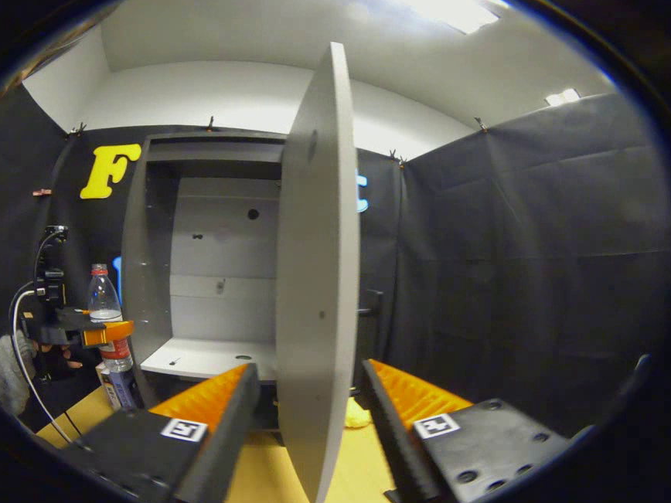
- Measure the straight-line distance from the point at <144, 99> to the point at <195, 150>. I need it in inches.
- 41.0 in
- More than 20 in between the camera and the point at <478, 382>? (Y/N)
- Y
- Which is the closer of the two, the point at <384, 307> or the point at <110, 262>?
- the point at <110, 262>
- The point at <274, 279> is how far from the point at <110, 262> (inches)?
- 26.9 in
